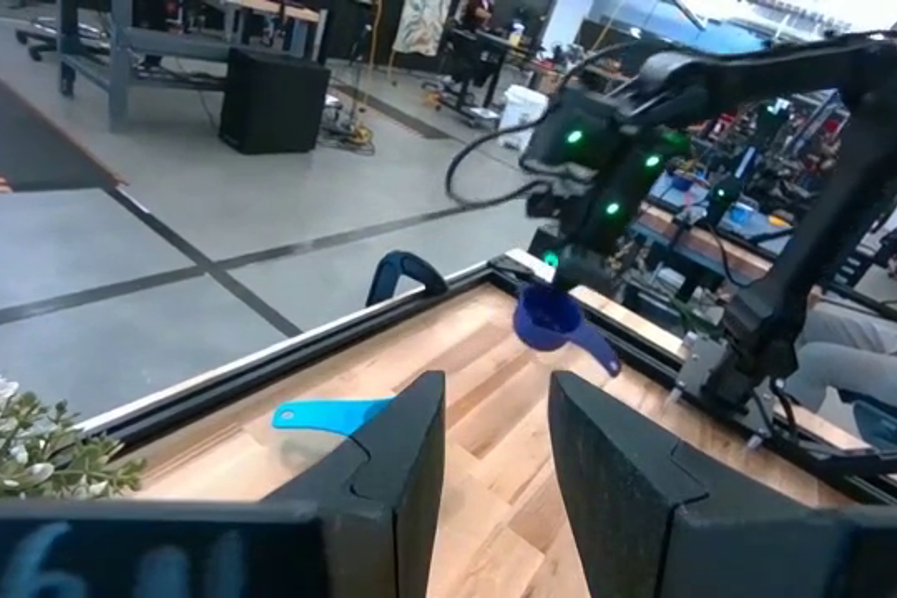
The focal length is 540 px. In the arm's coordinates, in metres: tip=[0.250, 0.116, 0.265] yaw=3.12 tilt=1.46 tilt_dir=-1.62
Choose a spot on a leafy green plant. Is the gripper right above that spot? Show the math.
Leafy green plant: pixel (7, 449)
Where the gripper would land: below the image
Error right in the image ≈ -0.118 m
Error up in the image ≈ 0.023 m
Image right, in the arm's axes = (cos(yaw), sin(yaw)) = (cos(3.12), sin(3.12)) = (-1.000, 0.022)
Image up, in the arm's axes = (-sin(yaw), cos(yaw)) = (-0.022, -1.000)
Move = error right × image right + error up × image up = -0.118 × (-1.000, 0.022) + 0.023 × (-0.022, -1.000) = (0.117, -0.026) m
Goal = tip + move = (0.250, 0.116) + (0.117, -0.026) = (0.367, 0.090) m
Distance to move = √(0.117² + (-0.026)²) = 0.120 m
Lined up (within 0.02 m)? 0.120 ≥ 0.02, so no
